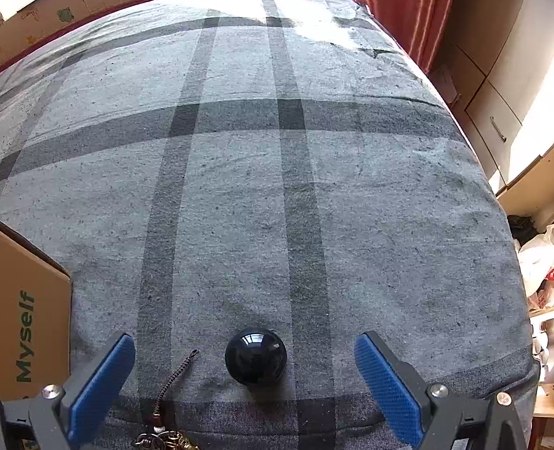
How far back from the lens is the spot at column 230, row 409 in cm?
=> 15.0
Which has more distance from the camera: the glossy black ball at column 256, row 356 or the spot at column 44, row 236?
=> spot at column 44, row 236
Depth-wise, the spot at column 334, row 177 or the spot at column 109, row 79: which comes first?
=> spot at column 334, row 177
